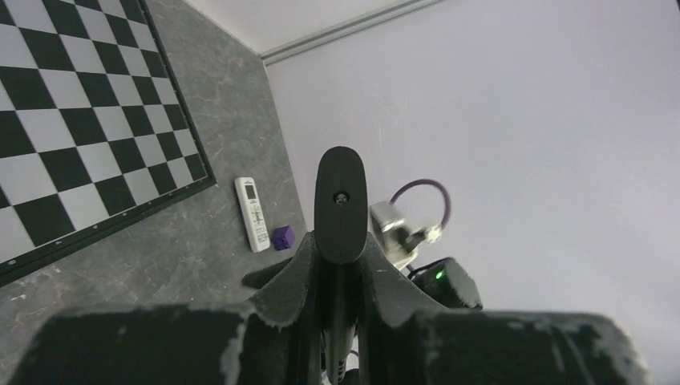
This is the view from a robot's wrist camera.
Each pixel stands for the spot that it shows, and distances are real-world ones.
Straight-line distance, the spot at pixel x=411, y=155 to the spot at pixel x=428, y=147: 4.5cm.
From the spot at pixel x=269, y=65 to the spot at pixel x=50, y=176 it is 71.9cm.
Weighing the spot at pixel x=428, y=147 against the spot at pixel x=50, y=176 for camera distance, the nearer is the spot at pixel x=50, y=176.
